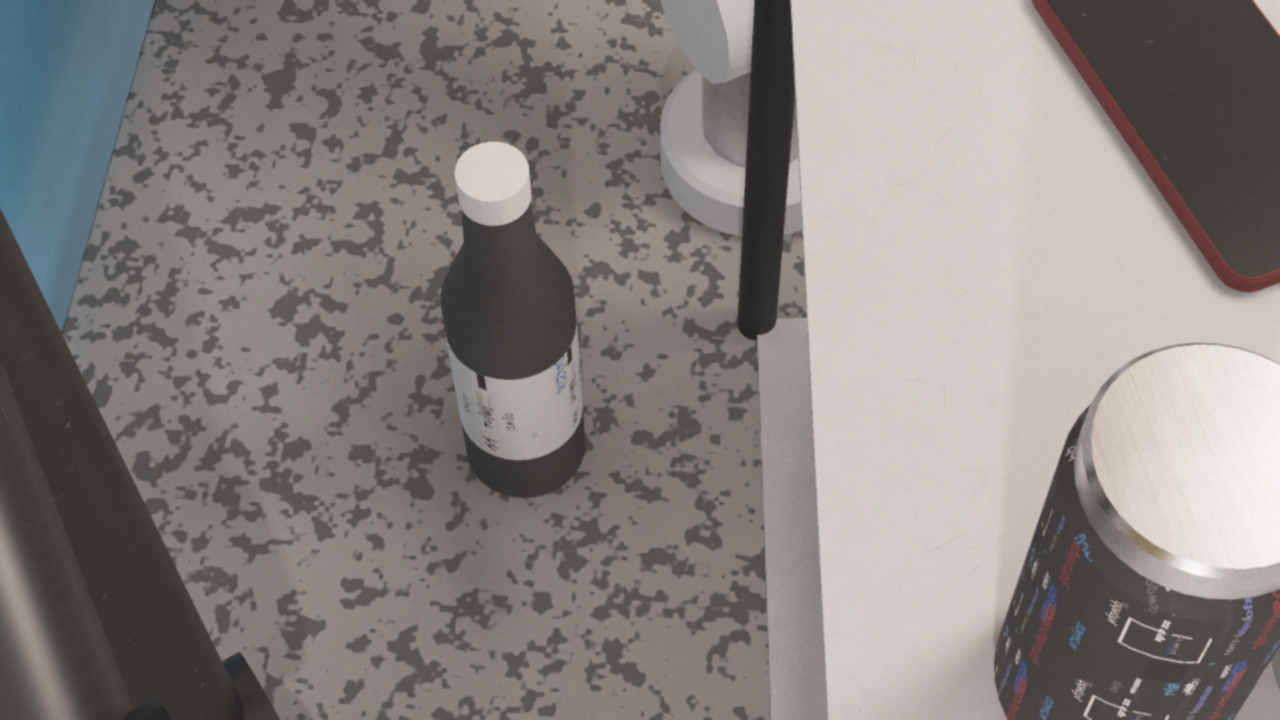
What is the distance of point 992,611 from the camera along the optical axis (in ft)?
2.099

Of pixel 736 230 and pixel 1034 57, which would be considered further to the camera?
pixel 736 230

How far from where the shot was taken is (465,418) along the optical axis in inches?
38.42

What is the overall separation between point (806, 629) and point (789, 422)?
0.370 ft

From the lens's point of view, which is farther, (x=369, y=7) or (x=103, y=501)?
(x=369, y=7)

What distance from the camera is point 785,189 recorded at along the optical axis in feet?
3.144

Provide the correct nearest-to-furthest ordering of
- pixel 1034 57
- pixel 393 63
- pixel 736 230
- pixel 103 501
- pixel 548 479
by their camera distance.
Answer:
pixel 103 501, pixel 1034 57, pixel 548 479, pixel 736 230, pixel 393 63

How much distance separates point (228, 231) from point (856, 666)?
0.577 meters

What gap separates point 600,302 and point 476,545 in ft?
0.501

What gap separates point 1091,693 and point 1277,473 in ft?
0.299

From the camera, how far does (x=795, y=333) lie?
3.475 ft

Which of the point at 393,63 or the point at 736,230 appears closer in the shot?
the point at 736,230

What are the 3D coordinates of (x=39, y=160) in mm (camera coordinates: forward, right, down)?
(1103, -323, -107)

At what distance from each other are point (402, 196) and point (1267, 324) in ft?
1.794

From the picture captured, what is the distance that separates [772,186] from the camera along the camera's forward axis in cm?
94.8

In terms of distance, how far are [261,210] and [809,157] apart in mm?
462

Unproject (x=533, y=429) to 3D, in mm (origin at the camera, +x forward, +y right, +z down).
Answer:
(960, -50, 32)

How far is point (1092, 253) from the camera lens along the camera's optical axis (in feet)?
2.325

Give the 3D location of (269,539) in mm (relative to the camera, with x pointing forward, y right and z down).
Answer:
(1008, -182, 88)

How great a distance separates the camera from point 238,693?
0.837 metres

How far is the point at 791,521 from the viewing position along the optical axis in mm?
1003

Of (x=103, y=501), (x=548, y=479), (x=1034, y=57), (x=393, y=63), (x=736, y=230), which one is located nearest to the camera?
(x=103, y=501)

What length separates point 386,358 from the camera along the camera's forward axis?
1.061 meters
